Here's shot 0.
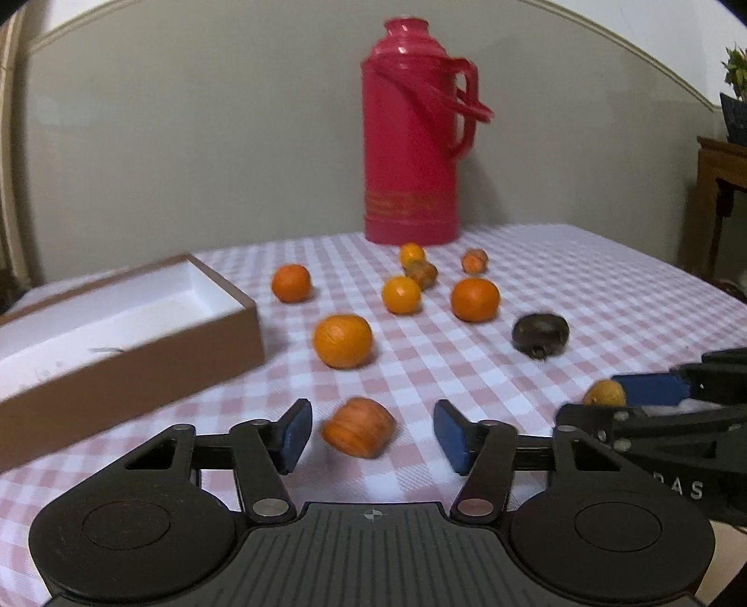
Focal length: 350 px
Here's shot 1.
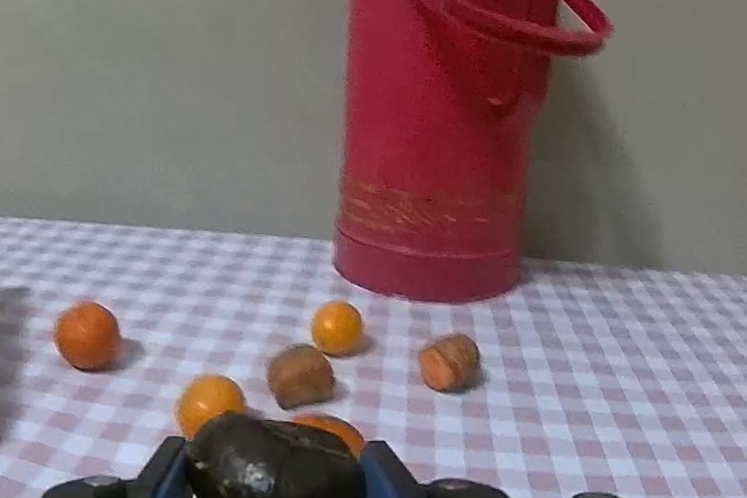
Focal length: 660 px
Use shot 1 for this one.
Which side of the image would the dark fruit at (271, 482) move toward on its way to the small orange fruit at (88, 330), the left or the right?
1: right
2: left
2
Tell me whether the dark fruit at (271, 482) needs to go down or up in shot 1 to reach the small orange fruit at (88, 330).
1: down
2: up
2
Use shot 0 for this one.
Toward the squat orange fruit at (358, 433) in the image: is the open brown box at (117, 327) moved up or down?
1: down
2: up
1
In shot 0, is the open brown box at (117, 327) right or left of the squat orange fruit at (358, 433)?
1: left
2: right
1
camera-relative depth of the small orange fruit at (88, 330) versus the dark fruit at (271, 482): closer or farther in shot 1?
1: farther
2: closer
1
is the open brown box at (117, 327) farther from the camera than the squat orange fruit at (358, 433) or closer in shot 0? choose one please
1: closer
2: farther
2
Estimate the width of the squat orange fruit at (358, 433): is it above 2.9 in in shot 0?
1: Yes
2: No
2
